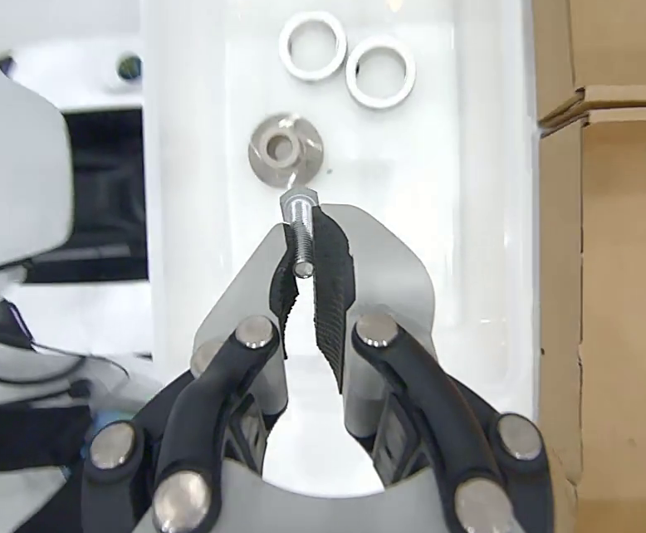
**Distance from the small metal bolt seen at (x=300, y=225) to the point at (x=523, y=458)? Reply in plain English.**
Close to 3.5 inches.

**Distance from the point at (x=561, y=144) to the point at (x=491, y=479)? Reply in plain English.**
Close to 9.1 inches.

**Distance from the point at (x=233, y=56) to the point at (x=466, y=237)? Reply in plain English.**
Close to 9.0 inches.

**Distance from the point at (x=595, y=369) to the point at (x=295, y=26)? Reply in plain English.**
Close to 13.1 inches.

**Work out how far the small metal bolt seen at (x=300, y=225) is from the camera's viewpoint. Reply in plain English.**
Its depth is about 5.1 inches.

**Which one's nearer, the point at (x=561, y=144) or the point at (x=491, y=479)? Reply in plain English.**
That would be the point at (x=491, y=479).

